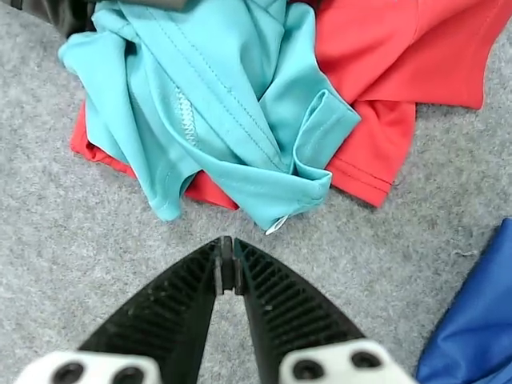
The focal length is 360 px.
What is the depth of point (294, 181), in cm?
18.7
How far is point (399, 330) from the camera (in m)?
0.26
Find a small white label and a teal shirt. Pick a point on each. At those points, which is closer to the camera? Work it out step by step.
Small white label: at (278, 224), depth ≈ 20.8 cm
Teal shirt: at (214, 87), depth ≈ 17.4 cm
Depths: 17.4 < 20.8
Closer: teal shirt
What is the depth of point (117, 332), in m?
0.09
